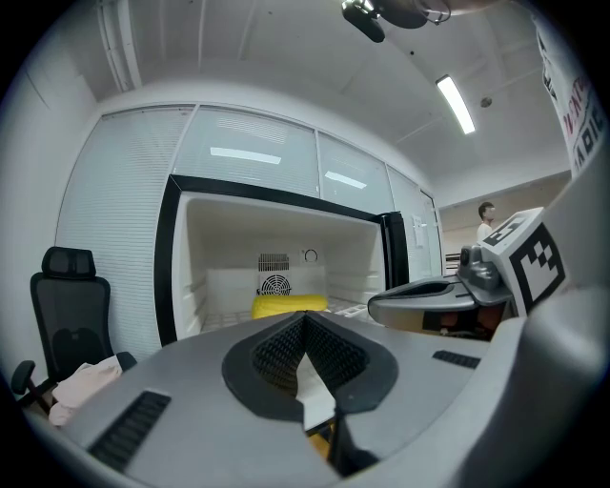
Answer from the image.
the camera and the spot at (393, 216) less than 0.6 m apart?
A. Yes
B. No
A.
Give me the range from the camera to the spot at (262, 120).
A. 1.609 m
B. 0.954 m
B.
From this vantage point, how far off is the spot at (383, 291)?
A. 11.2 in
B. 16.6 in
A.
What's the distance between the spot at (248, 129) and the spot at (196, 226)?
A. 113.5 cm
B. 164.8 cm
A.
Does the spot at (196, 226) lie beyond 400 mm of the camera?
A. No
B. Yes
A.
